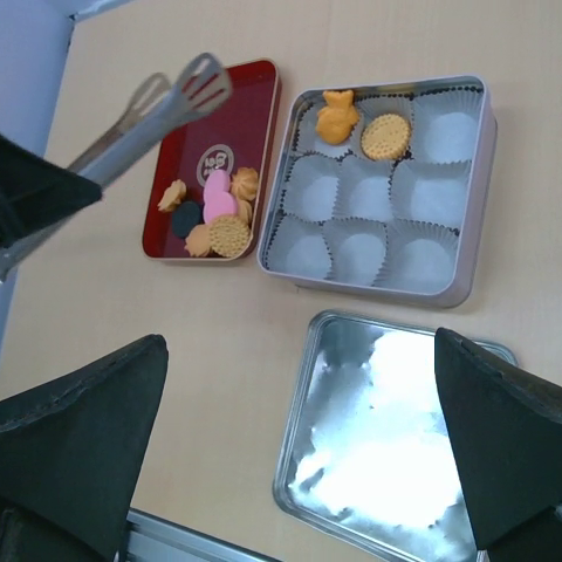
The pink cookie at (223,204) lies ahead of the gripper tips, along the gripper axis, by 30 cm.
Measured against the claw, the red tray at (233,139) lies left.
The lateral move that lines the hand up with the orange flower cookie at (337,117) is 3 cm right.
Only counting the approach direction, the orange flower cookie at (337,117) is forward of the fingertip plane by 32 cm.
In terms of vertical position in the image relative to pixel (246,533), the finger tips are further up.
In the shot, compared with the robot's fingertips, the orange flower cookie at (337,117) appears higher.
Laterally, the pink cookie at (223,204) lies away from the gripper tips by 9 cm left.
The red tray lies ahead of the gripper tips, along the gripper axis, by 40 cm.
